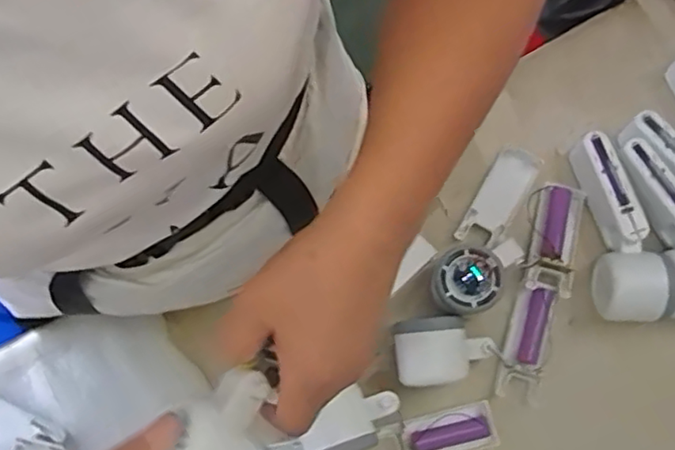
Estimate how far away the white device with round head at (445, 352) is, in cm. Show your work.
Edge pixels: (394, 352), (496, 352)
Real size ~ 8.6 cm
Size in pixels = 496 - 394 = 102 px
Focal length ~ 620 px
Distance = focal length * real size / size in pixels = 620 * 8.6 / 102 = 52.3 cm
